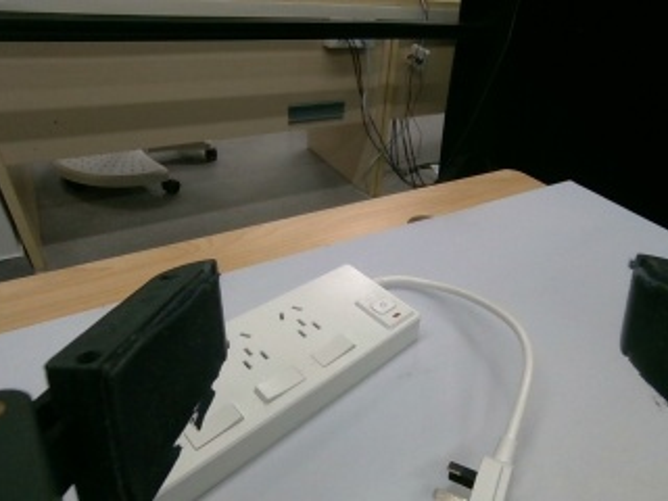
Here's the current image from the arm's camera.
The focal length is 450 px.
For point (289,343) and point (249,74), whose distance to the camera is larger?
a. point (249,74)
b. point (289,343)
a
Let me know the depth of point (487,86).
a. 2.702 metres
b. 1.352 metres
b
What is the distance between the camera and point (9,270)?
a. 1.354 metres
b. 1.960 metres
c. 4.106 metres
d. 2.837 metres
a
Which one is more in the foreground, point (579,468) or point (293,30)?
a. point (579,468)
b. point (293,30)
a
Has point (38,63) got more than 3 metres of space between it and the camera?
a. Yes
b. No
b
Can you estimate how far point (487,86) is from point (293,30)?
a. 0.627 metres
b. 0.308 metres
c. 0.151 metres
a
